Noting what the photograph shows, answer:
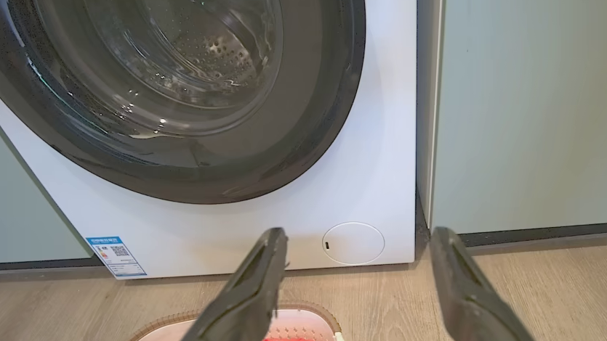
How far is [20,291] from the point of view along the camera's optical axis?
843 millimetres

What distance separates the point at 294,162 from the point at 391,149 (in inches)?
5.60

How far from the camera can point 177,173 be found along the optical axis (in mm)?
544

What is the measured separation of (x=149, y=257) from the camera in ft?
2.33

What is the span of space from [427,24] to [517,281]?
0.48m

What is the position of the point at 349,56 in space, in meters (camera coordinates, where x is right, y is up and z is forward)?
(0.052, 0.129, 0.407)

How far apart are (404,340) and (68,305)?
67.4 cm

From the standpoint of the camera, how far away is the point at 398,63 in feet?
1.45

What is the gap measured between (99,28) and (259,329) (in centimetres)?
52.3

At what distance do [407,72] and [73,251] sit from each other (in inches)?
27.87

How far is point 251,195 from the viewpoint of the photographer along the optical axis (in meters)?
0.54

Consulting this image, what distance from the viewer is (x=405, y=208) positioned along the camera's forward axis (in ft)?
1.89

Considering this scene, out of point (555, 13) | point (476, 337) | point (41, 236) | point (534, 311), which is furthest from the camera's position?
point (41, 236)

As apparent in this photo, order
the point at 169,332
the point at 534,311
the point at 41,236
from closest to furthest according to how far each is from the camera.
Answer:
the point at 169,332, the point at 534,311, the point at 41,236

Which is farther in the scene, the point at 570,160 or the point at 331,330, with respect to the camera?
the point at 570,160

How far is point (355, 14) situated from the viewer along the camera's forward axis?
38.2cm

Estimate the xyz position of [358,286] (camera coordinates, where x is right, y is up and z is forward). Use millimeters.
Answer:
(102, -219, 663)

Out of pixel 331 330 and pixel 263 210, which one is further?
pixel 263 210

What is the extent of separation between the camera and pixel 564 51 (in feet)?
1.39

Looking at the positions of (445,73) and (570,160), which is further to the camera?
(570,160)

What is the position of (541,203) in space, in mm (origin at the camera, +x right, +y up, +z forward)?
(406, -57, 562)

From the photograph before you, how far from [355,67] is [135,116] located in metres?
0.33

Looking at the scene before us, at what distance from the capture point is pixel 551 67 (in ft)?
1.43
